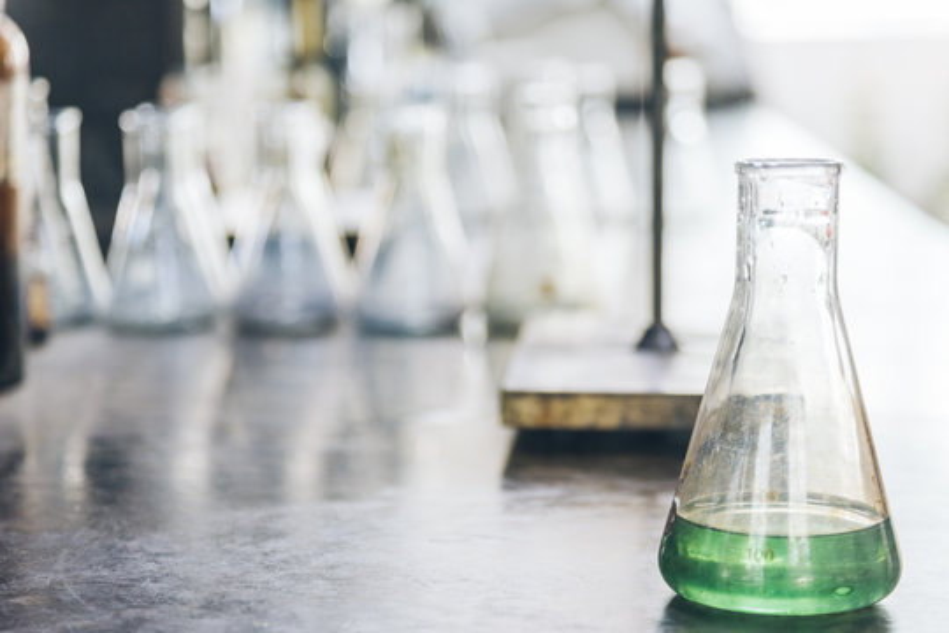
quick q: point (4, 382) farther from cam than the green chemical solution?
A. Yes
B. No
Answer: A.
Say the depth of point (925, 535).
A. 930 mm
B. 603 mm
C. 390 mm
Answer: A.
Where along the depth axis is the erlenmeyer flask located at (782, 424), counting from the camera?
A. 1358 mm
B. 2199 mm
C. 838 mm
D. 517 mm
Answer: C.
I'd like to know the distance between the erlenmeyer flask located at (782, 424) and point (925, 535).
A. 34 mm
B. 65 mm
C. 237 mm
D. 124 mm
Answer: D.
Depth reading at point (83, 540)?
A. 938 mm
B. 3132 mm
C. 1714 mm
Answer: A.
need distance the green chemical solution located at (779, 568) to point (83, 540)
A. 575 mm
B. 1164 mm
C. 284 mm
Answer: C.
